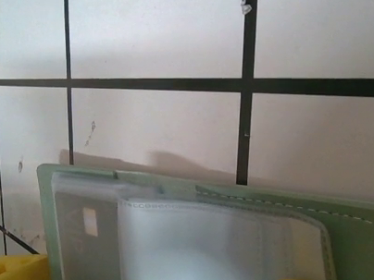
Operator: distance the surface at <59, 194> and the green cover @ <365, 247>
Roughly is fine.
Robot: About 130 mm.
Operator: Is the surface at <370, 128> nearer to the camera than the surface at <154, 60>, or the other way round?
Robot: The surface at <370, 128> is the nearer one.
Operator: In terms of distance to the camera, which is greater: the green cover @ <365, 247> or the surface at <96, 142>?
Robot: Probably the surface at <96, 142>.
